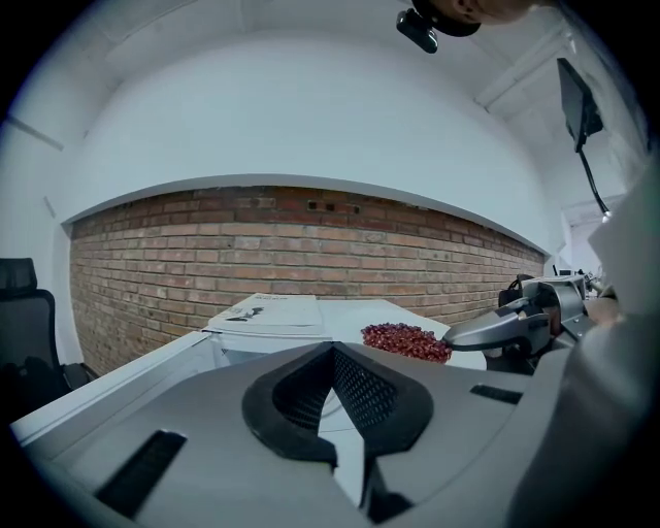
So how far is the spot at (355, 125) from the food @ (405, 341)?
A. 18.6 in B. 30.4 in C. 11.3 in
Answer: B
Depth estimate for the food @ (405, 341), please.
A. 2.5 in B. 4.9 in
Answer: B
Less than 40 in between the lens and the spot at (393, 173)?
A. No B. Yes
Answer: B
